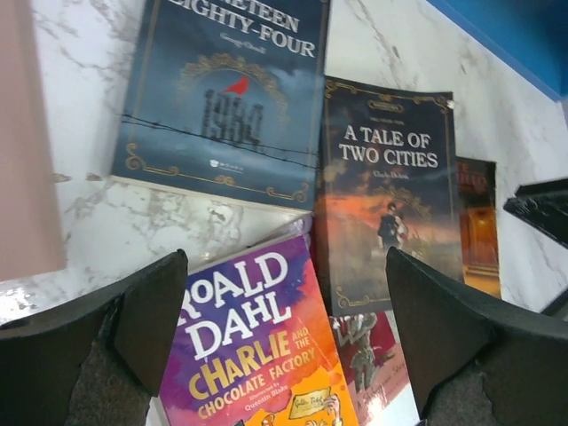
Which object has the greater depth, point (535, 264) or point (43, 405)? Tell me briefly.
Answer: Comparing how far point (535, 264) and point (43, 405) are from the camera, the farther is point (535, 264).
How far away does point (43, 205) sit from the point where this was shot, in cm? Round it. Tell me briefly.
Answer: From where the picture was taken, point (43, 205) is about 21 cm away.
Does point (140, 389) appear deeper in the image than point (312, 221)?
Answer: no
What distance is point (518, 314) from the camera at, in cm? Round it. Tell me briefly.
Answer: From where the picture was taken, point (518, 314) is about 8 cm away.
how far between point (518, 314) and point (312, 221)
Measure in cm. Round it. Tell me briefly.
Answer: Taking depth into account, point (518, 314) and point (312, 221) are 23 cm apart.
